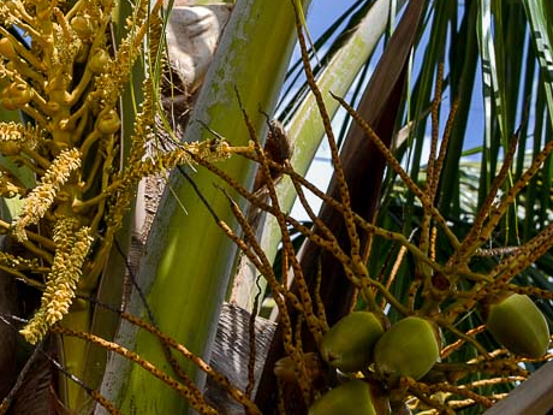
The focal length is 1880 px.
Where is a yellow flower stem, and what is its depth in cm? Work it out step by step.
Position in the image: (75, 357)
Endpoints: (73, 411), (77, 301)
Size in pixels = √((77 − 73)² + (411 − 301)²) = 110 px
Actual size ≈ 14.7 cm
Depth = focal length × actual size ÷ size in pixels = 1880 × 14.7 ÷ 110 = 251.2 cm
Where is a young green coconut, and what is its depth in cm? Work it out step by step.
Position in the image: (518, 326)
Endpoints: (495, 303), (545, 354)
Size in pixels = √((545 − 495)² + (354 − 303)²) = 71 px
Actual size ≈ 8.0 cm
Depth = focal length × actual size ÷ size in pixels = 1880 × 8.0 ÷ 71 = 211.8 cm
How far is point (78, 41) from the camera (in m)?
2.452
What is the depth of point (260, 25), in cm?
244.2
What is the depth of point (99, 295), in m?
2.484
